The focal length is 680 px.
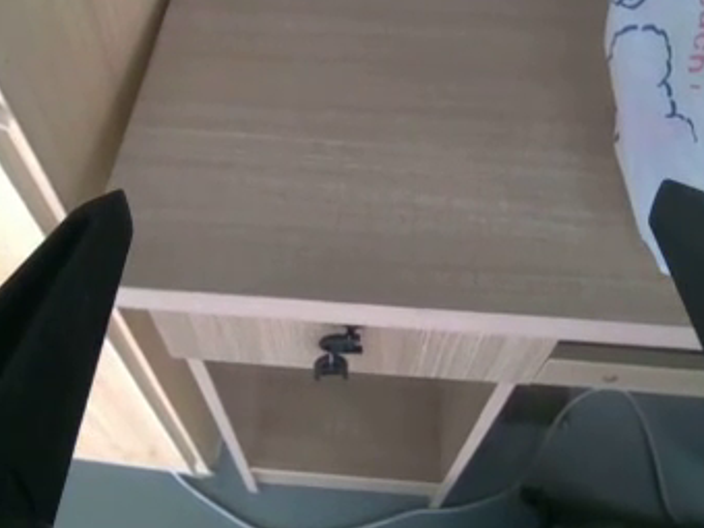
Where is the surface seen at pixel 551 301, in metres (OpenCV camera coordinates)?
(0.122, 0.023, 0.426)

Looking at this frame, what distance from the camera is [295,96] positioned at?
50.6 cm

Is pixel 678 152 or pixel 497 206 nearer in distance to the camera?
pixel 678 152

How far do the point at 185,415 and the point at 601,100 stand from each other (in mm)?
601

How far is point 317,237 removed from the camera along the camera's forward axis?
442mm

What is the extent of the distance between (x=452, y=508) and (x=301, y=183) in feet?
2.387

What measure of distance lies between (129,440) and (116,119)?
51.8 centimetres

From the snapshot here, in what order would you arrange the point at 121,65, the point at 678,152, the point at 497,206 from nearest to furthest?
1. the point at 678,152
2. the point at 497,206
3. the point at 121,65

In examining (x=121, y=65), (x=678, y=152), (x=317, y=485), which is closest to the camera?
(x=678, y=152)

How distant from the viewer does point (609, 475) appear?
1065mm

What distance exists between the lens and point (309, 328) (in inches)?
18.10

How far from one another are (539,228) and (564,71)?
0.515 ft

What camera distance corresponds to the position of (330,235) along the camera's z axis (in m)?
0.444

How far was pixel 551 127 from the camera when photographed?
50.3 centimetres

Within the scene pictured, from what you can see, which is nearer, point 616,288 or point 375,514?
point 616,288

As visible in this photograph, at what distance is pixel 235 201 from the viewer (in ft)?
1.491

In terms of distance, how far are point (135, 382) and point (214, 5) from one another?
36.8 centimetres

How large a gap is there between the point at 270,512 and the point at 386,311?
2.303 feet

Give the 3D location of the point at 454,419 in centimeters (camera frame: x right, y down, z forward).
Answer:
(12.2, 18.6, 83.4)

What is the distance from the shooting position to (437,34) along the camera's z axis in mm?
550

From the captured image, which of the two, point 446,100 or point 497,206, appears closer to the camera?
point 497,206

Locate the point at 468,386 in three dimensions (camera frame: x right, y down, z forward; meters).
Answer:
(0.125, 0.131, 0.747)

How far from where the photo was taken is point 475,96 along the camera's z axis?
51.6 cm
